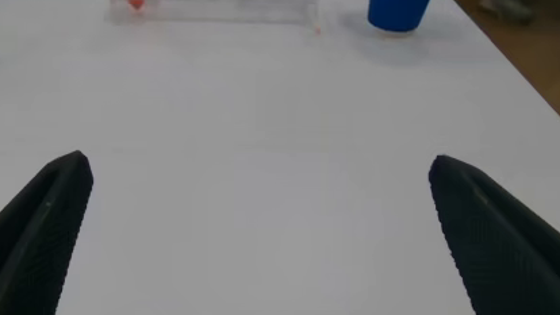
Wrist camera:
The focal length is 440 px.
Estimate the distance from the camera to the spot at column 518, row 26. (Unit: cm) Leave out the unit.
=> 246.7
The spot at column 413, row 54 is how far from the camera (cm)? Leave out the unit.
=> 49.6
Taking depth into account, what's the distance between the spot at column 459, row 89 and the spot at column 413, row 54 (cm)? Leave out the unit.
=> 7.2
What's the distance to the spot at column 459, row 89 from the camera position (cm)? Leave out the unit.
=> 44.9
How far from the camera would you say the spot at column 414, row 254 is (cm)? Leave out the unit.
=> 28.6
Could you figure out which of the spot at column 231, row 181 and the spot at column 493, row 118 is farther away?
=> spot at column 493, row 118
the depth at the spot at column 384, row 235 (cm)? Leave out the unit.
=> 29.6
